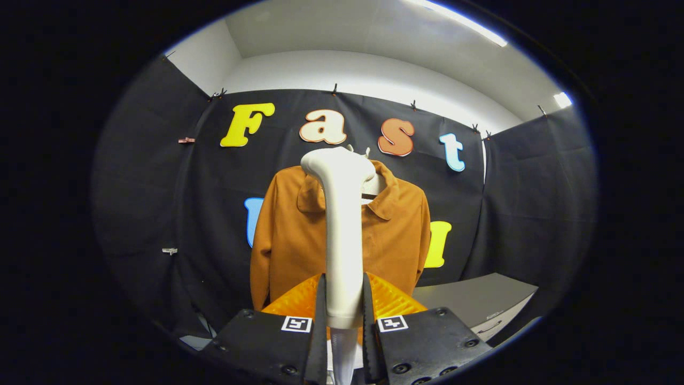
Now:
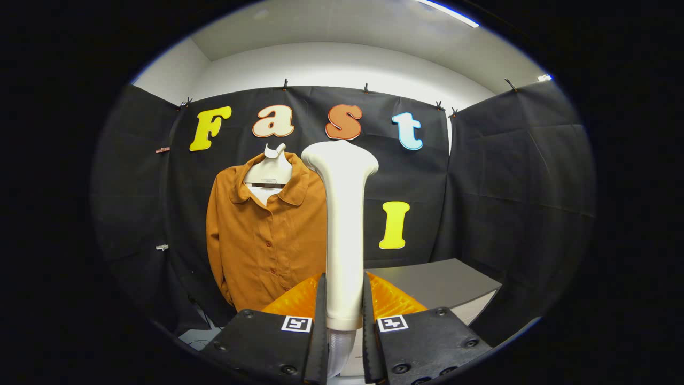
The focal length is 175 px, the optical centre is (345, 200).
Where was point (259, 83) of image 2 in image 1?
[304, 85]
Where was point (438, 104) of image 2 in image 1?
[474, 126]
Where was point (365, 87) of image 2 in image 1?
[413, 104]
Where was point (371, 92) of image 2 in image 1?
[418, 109]
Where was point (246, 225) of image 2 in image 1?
[318, 241]
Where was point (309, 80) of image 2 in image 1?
[357, 89]
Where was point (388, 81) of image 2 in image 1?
[431, 100]
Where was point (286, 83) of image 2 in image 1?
[336, 88]
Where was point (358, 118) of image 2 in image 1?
[410, 135]
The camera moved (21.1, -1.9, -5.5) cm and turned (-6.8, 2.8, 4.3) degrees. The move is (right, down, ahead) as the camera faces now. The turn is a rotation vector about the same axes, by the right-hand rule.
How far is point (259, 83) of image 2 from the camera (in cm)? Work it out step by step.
Same point in image 1: (304, 85)
Lens distortion: too large to triangulate
Estimated depth ≈ 77.8 cm
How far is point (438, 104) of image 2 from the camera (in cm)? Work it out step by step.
Same point in image 1: (474, 126)
Lens distortion: too large to triangulate
Estimated depth ≈ 99.9 cm
